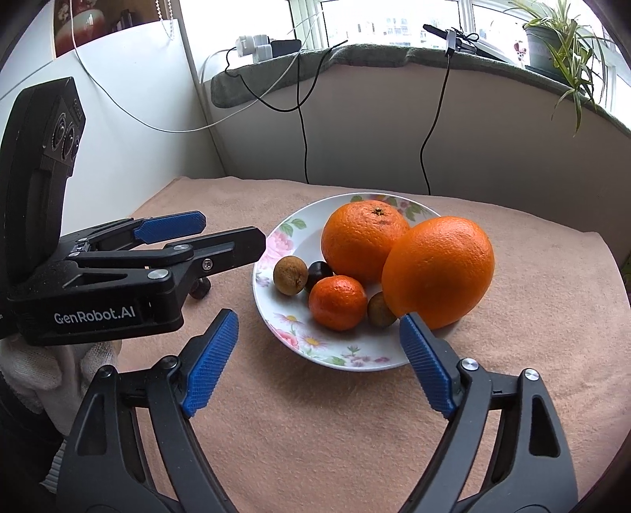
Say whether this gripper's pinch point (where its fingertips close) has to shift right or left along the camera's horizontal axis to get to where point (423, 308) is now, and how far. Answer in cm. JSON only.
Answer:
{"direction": "right", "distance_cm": 5.8}

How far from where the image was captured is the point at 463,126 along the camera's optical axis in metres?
0.305

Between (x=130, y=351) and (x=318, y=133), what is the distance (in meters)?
0.449

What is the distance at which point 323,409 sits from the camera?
0.137 m

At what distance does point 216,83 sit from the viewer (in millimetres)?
412

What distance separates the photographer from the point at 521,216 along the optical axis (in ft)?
0.760

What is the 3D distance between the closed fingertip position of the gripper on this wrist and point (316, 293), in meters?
0.036

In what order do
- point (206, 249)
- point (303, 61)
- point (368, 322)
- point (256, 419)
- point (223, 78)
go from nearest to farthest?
point (206, 249) → point (256, 419) → point (368, 322) → point (303, 61) → point (223, 78)

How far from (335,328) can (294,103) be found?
1.328 ft

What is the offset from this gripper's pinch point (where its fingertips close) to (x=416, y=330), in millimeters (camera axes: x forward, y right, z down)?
(-34, 42, -1)

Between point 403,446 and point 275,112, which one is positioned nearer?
point 403,446

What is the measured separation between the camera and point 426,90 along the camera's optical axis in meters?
0.294

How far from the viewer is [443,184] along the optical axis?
15.30 inches

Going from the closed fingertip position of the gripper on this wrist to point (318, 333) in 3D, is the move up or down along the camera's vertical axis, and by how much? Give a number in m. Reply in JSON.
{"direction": "down", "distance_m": 0.022}

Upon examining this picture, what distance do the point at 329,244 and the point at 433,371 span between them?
127 millimetres

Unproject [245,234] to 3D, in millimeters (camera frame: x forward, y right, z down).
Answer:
(120, -36, -7)

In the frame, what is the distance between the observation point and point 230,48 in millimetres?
448

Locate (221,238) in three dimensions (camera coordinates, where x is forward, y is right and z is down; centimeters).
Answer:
(11.0, -4.6, -0.5)

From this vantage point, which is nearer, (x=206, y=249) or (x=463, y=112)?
(x=206, y=249)

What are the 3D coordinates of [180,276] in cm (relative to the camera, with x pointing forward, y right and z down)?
(7.7, -4.9, 1.0)

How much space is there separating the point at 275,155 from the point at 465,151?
0.382 m

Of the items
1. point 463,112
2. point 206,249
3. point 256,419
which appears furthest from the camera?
point 463,112

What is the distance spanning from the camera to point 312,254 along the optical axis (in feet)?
0.756

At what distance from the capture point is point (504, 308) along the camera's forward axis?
0.529 feet

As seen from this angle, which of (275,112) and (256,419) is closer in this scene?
(256,419)

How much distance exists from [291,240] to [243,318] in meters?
0.085

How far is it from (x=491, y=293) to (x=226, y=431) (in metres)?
0.243
